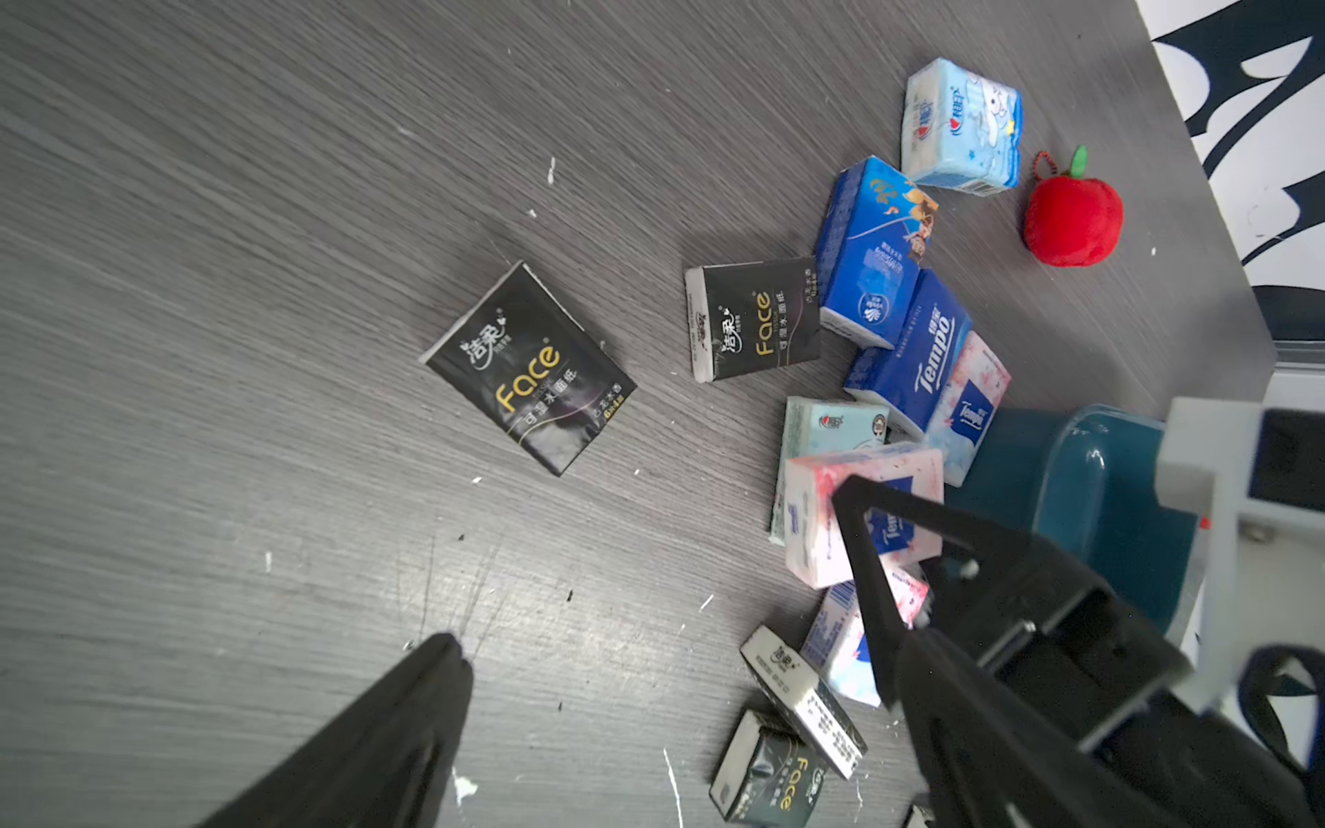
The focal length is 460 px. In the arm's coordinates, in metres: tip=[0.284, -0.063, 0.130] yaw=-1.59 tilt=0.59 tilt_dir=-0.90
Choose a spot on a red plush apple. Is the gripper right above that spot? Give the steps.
Red plush apple: pixel (1074, 214)
Spot straight below the gripper: (548, 500)
Error right in the image ≈ 0.327 m
Error up in the image ≈ 0.137 m
Image right, in the arm's axes = (cos(yaw), sin(yaw)) = (cos(-1.59), sin(-1.59)) = (-0.019, -1.000)
Image up, in the arm's axes = (-sin(yaw), cos(yaw)) = (1.000, -0.019)
Move = error right * image right + error up * image up = 0.327 * (-0.019, -1.000) + 0.137 * (1.000, -0.019) = (0.131, -0.330) m
Goal = tip + move = (0.284, -0.063) + (0.131, -0.330) = (0.415, -0.393) m
Length of the move = sqrt(0.131^2 + (-0.330)^2) = 0.355 m
Lined up (within 0.02 m)? 0.355 >= 0.02, so no
